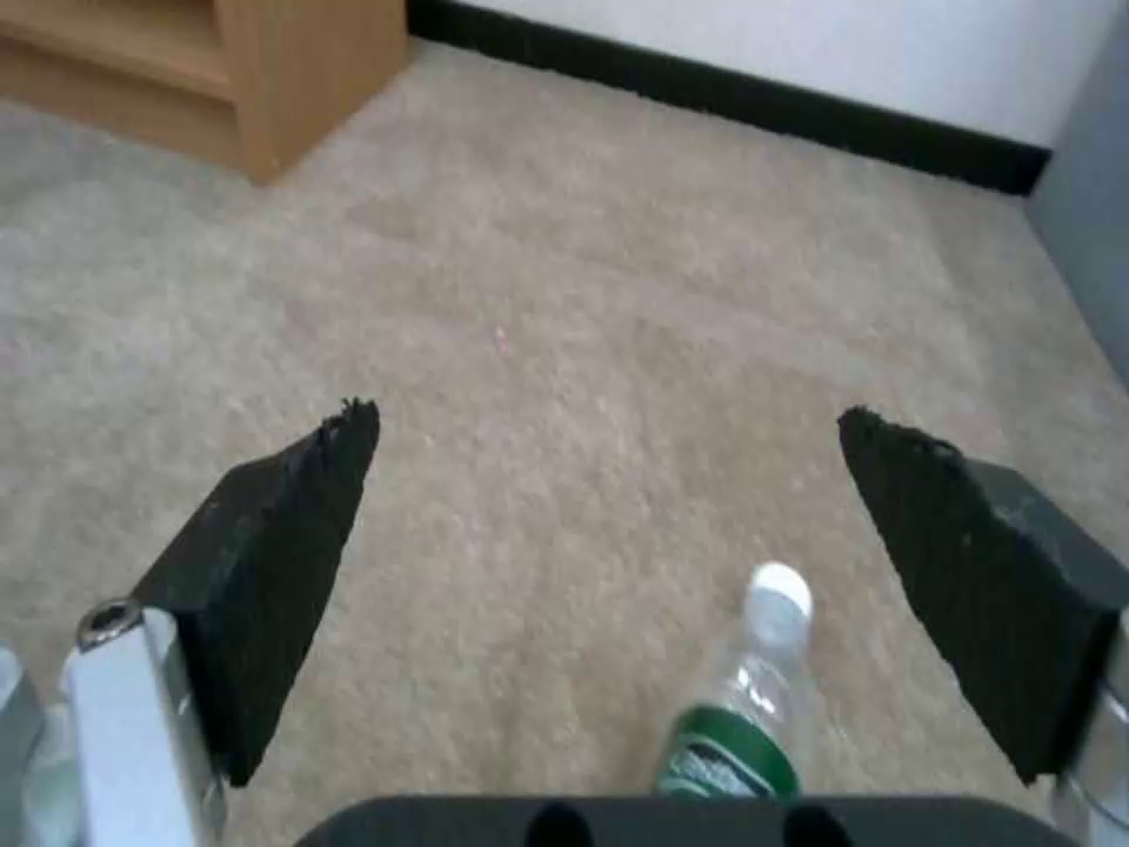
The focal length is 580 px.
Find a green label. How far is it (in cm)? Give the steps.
Position in the image: (719, 754)
Endpoints: (669, 751), (783, 752)
Apparent size = sqrt((783 - 669)^2 + (752 - 751)^2) = 114 px
Physical size: about 4.5 cm
Depth = focal length * physical size / apparent size = 580 * 4.5 / 114 = 22.9 cm
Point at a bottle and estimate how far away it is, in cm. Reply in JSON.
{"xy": [747, 725], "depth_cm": 23.2}
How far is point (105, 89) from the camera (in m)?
0.551
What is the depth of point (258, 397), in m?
0.391
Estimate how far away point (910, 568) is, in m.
0.101
